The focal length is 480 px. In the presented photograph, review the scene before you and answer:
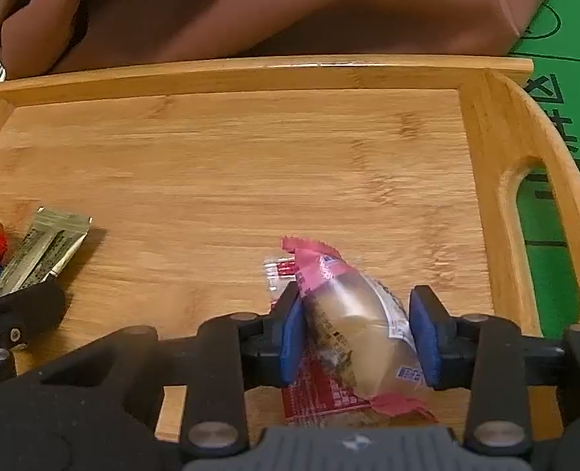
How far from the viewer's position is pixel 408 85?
255mm

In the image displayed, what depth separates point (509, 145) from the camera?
0.200 meters

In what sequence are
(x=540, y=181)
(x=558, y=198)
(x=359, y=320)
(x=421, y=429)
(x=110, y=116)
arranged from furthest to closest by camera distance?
(x=110, y=116) → (x=540, y=181) → (x=558, y=198) → (x=359, y=320) → (x=421, y=429)

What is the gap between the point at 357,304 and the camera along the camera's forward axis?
132 millimetres

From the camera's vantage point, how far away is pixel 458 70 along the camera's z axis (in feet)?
0.793

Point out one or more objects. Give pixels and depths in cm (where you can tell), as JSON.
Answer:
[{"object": "bamboo tray", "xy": [246, 73], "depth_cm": 26.3}, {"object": "gold foil packet", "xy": [49, 247], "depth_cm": 20.6}, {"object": "pink-ended clear-wrapped pastry", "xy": [358, 323]}, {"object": "flat red packet", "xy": [318, 398], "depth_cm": 15.4}]

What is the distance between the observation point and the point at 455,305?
17.9 cm

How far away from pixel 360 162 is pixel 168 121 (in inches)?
4.44

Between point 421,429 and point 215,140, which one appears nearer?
point 421,429

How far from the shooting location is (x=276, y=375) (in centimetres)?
9.9

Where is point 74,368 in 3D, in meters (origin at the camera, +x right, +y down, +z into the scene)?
(-0.040, 0.025, 0.082)

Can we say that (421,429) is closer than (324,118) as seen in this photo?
Yes

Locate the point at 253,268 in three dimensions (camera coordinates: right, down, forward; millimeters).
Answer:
(-15, 13, 202)

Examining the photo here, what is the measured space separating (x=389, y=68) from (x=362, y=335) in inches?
6.76

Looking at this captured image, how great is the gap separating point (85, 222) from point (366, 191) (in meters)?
0.130

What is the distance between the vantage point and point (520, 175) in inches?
7.72

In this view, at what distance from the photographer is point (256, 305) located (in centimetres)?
19.1

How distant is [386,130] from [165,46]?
14.4 centimetres
